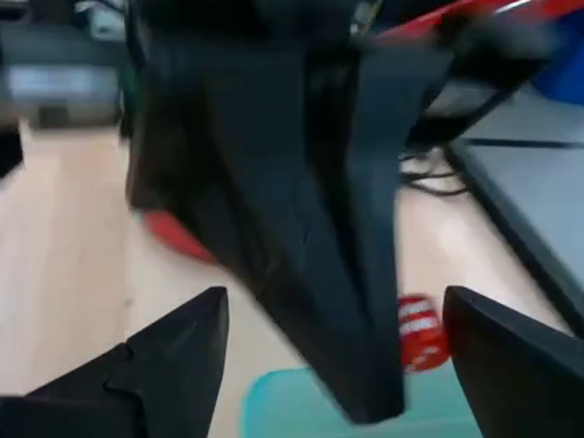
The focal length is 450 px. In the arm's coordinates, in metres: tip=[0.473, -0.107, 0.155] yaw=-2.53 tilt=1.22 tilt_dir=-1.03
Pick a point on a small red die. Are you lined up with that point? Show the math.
Small red die: pixel (419, 329)
Where the gripper would land if it went straight down: (338, 305)
Error right in the picture ≈ 0.018 m
Error up in the picture ≈ -0.007 m
Picture right, in the arm's axes = (cos(yaw), sin(yaw)) = (cos(-2.53), sin(-2.53)) = (-0.819, -0.574)
Picture up, in the arm's axes = (-sin(yaw), cos(yaw)) = (0.574, -0.819)
Move = error right * picture right + error up * picture up = 0.018 * (-0.819, -0.574) + (-0.007) * (0.574, -0.819) = (-0.019, -0.005) m
Target = tip + move = (0.473, -0.107) + (-0.019, -0.005) = (0.454, -0.112) m
Length of the move = sqrt((-0.019)^2 + (-0.005)^2) = 0.01965 m
Lined up (within 0.02 m)? 0.01965 < 0.02, so yes
